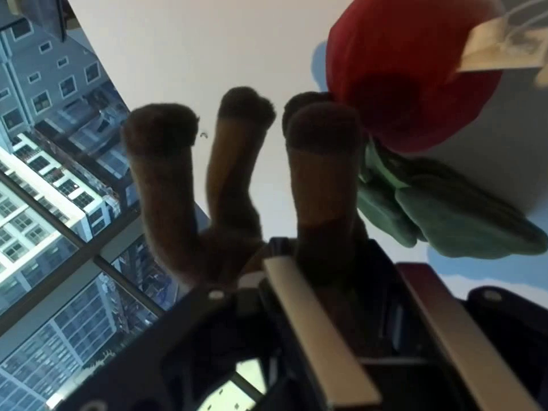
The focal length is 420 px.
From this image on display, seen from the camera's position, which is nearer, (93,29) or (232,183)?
(232,183)

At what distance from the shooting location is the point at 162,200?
14.2 cm

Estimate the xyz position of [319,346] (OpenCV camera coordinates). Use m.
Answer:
(0.009, 0.030, 0.089)

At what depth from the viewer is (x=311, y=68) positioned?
0.887ft

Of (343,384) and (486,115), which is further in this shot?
(486,115)

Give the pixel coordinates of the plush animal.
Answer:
[165, 194]

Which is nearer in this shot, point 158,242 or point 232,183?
point 158,242

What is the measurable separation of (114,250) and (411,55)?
1.51 meters

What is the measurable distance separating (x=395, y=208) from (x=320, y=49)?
10.5cm

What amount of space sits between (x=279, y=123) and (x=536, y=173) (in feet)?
0.54

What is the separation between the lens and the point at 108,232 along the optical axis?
1.50 m

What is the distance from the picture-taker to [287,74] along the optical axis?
28.4cm

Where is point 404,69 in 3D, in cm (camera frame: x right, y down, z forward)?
(5.0, -5.3, 16.6)

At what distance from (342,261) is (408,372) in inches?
2.03

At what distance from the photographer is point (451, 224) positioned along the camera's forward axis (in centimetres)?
23.3

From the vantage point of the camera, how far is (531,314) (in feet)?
0.34

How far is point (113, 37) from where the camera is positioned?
367 millimetres

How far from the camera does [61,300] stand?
139.4 centimetres
